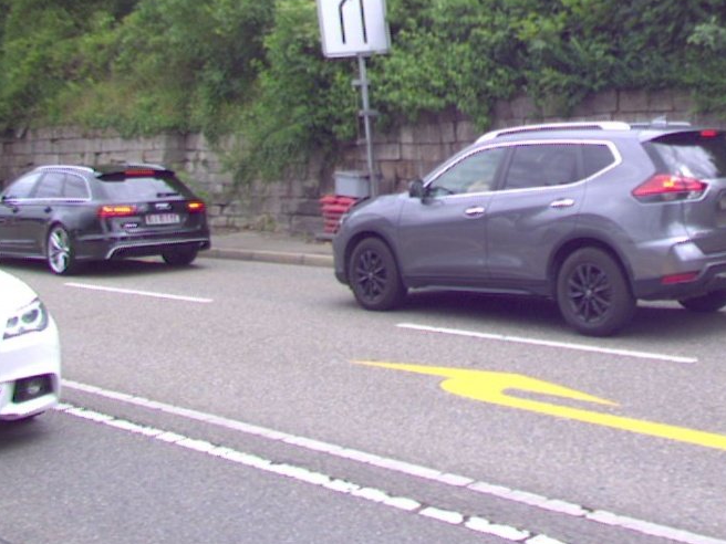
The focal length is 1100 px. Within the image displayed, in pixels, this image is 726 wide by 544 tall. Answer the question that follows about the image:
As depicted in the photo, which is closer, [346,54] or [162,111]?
[346,54]

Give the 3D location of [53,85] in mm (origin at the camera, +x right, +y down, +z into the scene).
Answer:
(-6769, -4056, 25496)

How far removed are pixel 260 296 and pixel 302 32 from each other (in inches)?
252

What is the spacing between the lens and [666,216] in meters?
8.12

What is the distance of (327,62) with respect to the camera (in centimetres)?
1738

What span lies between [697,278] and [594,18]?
6.08 metres

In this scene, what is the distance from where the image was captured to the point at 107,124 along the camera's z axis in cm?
2332

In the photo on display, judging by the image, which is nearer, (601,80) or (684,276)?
(684,276)

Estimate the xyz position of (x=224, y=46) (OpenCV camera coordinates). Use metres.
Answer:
(-2.64, -4.23, 21.55)

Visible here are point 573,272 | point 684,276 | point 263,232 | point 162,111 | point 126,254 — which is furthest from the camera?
point 162,111

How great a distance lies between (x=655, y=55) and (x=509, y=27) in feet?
7.10

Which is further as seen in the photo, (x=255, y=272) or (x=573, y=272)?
(x=255, y=272)

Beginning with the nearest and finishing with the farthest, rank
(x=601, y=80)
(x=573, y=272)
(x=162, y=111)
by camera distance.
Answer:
(x=573, y=272)
(x=601, y=80)
(x=162, y=111)

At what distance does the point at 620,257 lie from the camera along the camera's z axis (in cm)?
845

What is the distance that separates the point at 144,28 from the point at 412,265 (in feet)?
49.4

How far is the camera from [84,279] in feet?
49.9

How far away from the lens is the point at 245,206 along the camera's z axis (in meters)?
20.0

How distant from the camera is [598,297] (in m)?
8.65

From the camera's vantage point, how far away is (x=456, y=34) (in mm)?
14963

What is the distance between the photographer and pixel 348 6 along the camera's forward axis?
16.0 m

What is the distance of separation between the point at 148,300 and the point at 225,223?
7964mm

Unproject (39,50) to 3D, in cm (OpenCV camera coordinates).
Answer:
(-731, -498, 2627)

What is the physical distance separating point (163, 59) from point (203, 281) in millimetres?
9129
